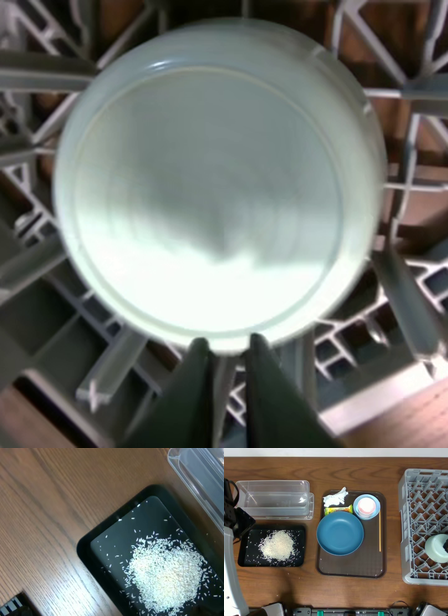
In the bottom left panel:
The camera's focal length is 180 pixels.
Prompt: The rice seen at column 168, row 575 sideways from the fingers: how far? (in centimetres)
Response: Right: 11.0 centimeters

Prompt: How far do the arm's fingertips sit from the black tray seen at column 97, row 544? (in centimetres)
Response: ~26.7 centimeters

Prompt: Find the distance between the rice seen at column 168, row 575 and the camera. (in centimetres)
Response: ~34.4 centimeters

